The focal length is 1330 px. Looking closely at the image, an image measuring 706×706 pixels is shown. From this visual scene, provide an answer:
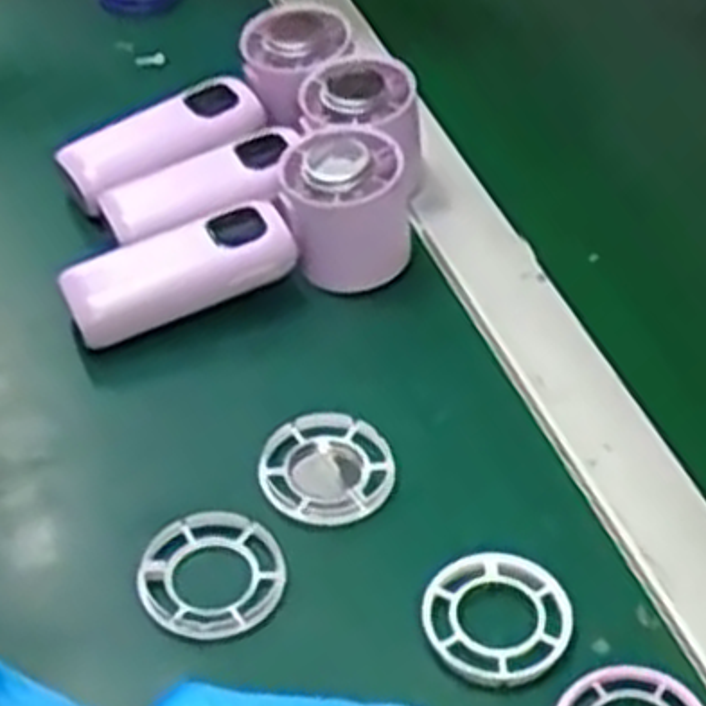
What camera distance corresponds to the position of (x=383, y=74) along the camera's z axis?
25.27 inches

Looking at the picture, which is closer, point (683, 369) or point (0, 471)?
point (0, 471)

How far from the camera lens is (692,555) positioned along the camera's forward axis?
50.0cm

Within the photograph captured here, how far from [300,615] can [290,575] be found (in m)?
0.017

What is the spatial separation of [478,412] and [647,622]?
116 millimetres

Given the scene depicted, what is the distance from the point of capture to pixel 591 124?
3.437 ft

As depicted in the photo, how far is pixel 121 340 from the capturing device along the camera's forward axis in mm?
576

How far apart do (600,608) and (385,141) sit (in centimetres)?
23.3

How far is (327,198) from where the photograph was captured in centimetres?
57.4

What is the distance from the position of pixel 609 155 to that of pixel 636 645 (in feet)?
2.159

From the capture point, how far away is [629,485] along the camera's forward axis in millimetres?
523

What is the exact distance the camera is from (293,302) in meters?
0.601

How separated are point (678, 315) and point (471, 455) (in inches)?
5.56

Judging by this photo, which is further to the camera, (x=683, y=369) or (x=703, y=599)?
(x=683, y=369)

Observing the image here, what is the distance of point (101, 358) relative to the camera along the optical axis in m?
0.576

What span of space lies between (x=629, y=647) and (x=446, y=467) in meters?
0.105

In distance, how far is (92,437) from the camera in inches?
21.49

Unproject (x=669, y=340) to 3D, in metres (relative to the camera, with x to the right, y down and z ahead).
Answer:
(0.147, -0.006, 0.613)

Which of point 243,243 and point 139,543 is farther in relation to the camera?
point 243,243

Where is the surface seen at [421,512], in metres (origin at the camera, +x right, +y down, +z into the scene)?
(0.027, 0.062, 0.517)

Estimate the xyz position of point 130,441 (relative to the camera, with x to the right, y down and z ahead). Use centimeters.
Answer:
(-9.0, 3.6, 54.5)
